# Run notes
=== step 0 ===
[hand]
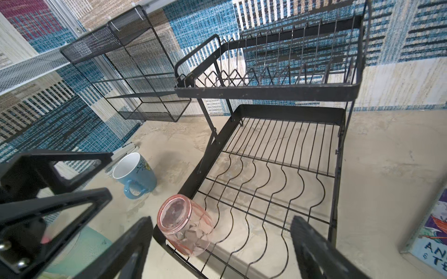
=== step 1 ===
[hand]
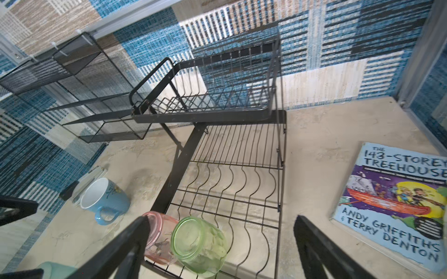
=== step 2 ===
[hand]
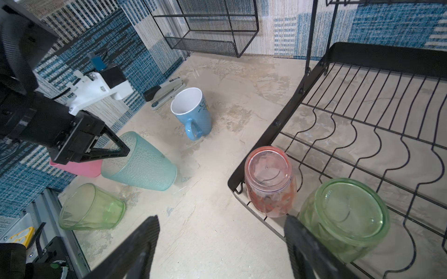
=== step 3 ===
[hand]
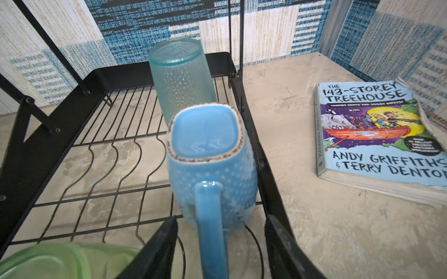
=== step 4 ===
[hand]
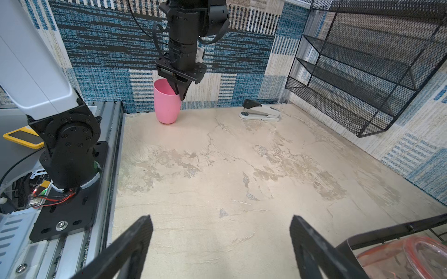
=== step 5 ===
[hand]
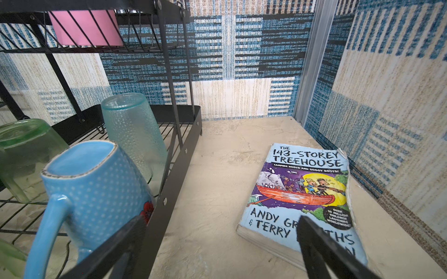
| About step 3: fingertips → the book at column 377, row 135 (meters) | 0.26 |
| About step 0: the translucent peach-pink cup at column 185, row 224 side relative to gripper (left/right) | left |
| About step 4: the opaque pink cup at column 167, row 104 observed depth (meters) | 0.43 |
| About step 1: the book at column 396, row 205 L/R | right |
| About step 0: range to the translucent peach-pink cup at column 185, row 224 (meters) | 0.26 |
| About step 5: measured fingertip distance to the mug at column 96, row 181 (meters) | 0.11 |
